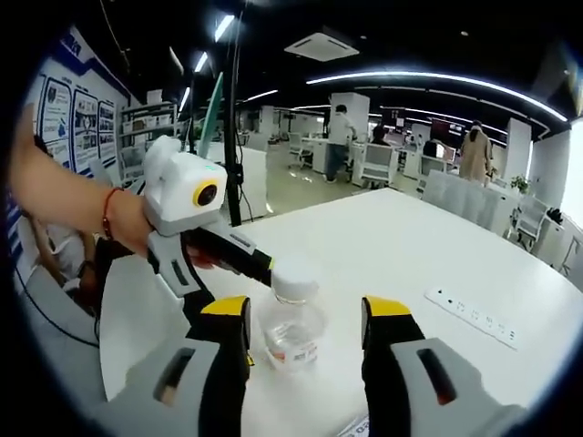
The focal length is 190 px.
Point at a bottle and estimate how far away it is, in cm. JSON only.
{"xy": [292, 322], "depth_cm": 12.1}
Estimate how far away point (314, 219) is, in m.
0.571
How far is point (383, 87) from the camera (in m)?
4.285
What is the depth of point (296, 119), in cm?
494.0
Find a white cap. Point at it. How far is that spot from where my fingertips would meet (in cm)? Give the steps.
Where the fingertips would meet: at (317, 290), depth ≈ 12.8 cm
White cap: at (294, 282), depth ≈ 11.1 cm
Ahead = object depth − fingertip depth = 11.1 − 12.8 = -1.7 cm
Right of the fingertips ≈ -1.6 cm
Down from the fingertips ≈ -1.3 cm
Distance = √(ahead² + right² + down²) = √((-1.7)² + (-1.6)² + (-1.3)²) = 2.7 cm
